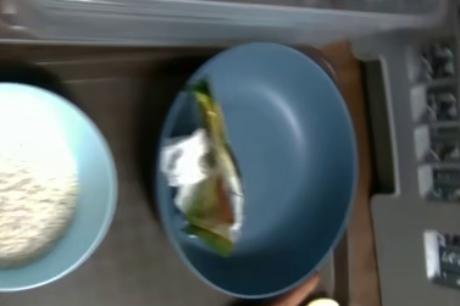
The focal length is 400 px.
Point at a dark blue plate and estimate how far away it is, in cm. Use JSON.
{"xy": [291, 132], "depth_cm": 37.0}
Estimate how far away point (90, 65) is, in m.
0.285
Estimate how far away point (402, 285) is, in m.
0.459
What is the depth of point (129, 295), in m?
0.321
